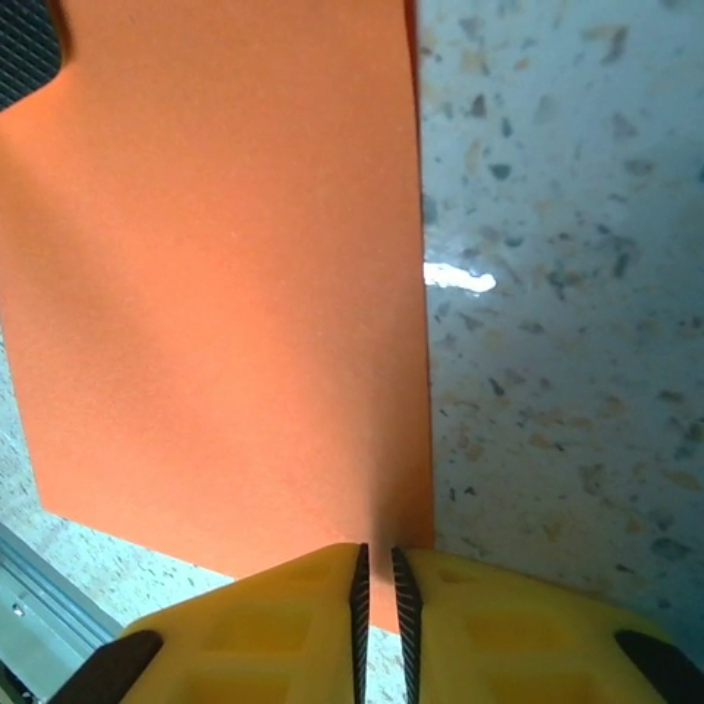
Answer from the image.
**Distance and direction, both horizontal and vertical, from the gripper's aim to the orange sheet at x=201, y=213? Roughly is fine. Don't use digits.**
One inch to the left and two inches up

**what depth is the orange sheet at
Roughly is fine. Don't use digits.**
Three inches

